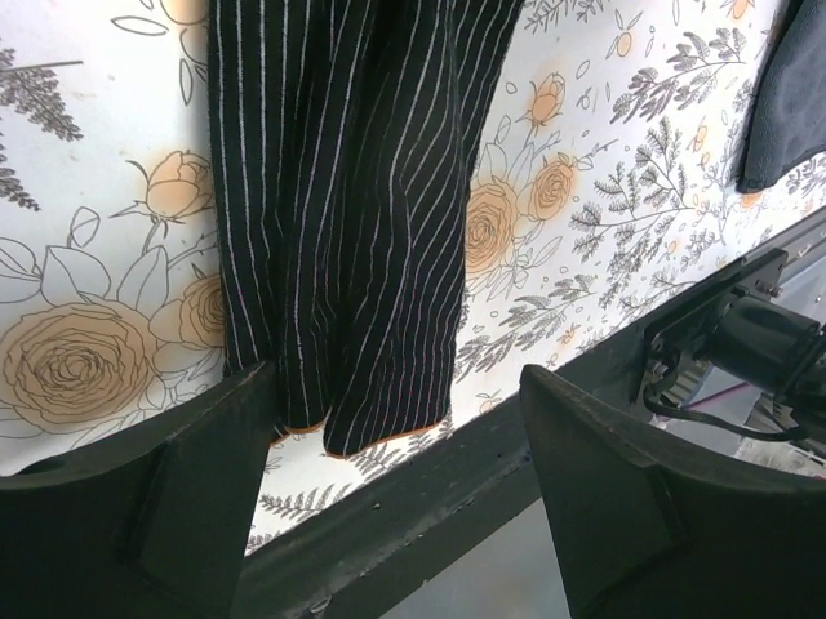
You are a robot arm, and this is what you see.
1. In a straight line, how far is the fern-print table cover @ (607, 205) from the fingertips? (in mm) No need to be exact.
Around 163 mm, I'd say.
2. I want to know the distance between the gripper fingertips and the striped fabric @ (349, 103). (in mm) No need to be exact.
Around 75 mm, I'd say.
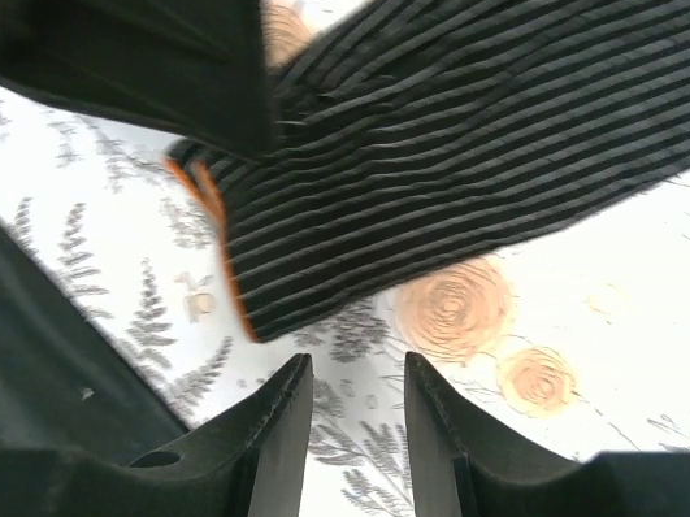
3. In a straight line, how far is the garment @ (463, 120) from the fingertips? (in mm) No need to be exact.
Around 86 mm, I'd say.
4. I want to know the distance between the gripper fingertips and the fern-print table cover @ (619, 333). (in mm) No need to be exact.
Around 97 mm, I'd say.
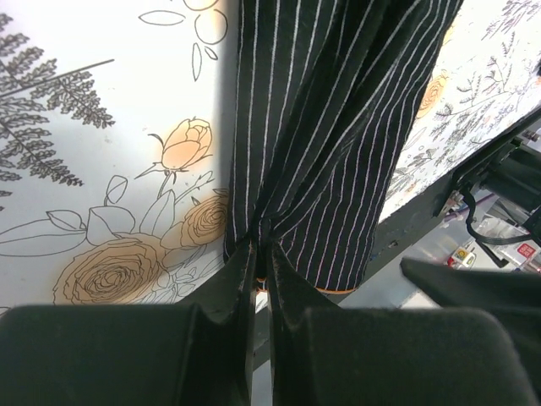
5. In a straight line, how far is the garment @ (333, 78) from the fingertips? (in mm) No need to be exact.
Around 77 mm, I'd say.
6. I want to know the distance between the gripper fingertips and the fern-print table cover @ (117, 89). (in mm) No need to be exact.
Around 90 mm, I'd say.
